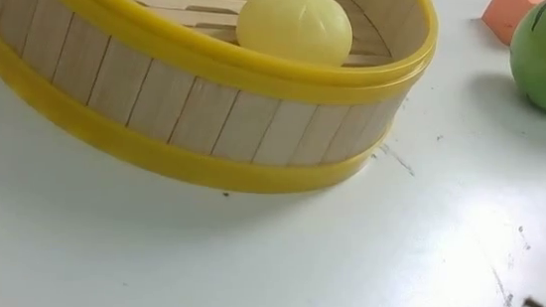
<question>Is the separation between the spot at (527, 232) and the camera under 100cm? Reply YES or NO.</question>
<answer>YES.</answer>
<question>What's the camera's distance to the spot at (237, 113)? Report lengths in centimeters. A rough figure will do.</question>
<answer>The camera is 37cm from the spot at (237, 113).</answer>
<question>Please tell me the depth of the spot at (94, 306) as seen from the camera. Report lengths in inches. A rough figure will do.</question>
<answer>Looks like 12in.</answer>
